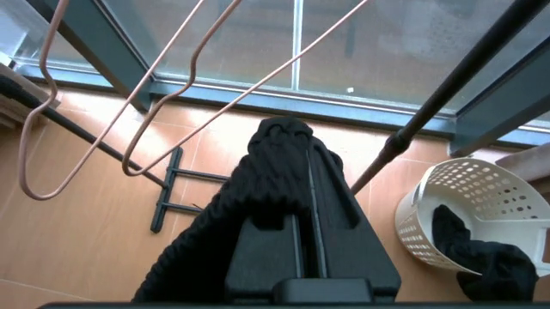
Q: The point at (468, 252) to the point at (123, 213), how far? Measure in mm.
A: about 1351 mm
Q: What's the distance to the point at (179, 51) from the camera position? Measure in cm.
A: about 114.8 cm
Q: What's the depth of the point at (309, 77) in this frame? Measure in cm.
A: about 116.7 cm
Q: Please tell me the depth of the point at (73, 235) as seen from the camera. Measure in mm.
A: about 1160 mm
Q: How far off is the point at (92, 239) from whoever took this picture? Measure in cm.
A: about 115.3 cm
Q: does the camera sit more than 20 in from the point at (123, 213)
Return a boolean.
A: true
